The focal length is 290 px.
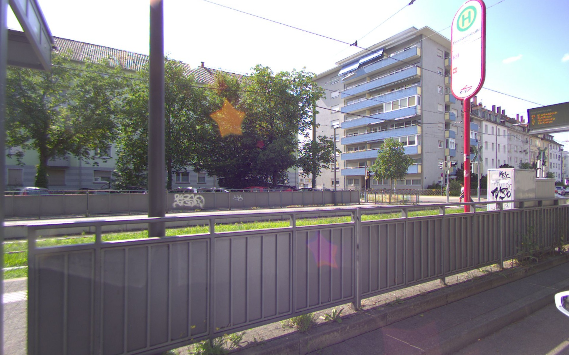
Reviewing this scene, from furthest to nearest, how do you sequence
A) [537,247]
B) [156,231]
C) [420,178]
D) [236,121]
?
[420,178], [236,121], [156,231], [537,247]

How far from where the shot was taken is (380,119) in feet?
150

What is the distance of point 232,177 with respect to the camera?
27.0 metres

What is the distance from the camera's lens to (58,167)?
31.2m

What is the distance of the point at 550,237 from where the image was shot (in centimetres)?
524

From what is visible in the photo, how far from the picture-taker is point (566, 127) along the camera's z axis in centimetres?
838

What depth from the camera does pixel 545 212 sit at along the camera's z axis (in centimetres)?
517

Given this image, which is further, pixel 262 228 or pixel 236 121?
pixel 236 121

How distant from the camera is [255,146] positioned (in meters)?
27.6

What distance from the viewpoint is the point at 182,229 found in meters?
9.02

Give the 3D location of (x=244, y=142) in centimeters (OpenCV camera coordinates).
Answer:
(-352, -301, 2454)

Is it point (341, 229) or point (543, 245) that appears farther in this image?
point (341, 229)

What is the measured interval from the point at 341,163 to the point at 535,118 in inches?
1787

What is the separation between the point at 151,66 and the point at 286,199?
45.5 feet

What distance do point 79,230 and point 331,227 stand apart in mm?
7828

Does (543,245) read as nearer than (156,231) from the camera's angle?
Yes

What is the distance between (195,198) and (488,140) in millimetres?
65706

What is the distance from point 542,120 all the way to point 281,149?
19.4m

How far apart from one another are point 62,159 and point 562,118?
38.3m

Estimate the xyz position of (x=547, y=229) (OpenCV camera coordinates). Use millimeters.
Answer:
(4651, 855, 5208)

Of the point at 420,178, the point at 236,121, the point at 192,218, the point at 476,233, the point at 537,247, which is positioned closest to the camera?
the point at 476,233

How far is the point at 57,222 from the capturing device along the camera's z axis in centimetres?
876

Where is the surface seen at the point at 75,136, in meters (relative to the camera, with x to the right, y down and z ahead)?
(-17.44, -3.41, 24.13)
